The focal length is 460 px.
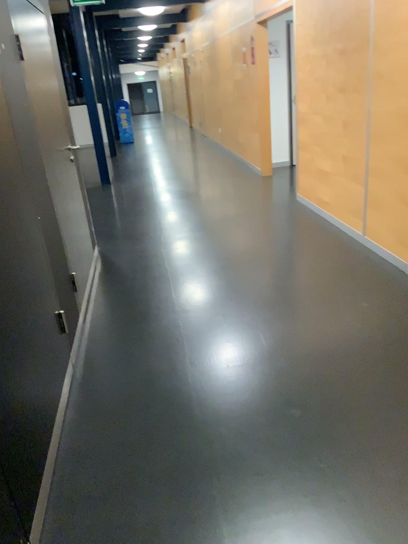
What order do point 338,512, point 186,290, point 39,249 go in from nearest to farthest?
point 338,512
point 39,249
point 186,290

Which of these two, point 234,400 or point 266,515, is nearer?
point 266,515

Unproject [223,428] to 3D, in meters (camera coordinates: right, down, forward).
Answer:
(0.08, 0.68, 1.99)

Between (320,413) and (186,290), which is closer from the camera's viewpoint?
(320,413)

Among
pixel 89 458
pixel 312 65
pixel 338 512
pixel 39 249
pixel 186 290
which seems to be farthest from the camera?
pixel 312 65

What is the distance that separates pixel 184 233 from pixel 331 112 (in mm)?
1744

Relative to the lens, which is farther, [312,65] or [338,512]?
[312,65]

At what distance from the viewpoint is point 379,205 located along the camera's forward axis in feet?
11.3

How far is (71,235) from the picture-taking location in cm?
318

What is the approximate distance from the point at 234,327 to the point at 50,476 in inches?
53.5

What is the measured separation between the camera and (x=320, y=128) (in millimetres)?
4350

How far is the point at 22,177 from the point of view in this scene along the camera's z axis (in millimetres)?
1998

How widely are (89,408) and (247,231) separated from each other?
2604mm

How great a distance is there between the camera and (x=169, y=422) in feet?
6.78

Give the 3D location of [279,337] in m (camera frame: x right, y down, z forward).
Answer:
(0.43, 0.38, 2.63)

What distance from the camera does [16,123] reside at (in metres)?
2.01

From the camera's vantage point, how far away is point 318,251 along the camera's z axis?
3.77 metres

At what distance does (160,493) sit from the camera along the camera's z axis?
1712 millimetres

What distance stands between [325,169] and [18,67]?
9.90 ft

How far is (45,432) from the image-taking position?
5.99ft

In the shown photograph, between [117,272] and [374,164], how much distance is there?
7.15 feet

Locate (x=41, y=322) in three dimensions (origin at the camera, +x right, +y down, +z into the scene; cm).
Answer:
(-71, 22, 200)

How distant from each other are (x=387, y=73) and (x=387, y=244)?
1.19 m
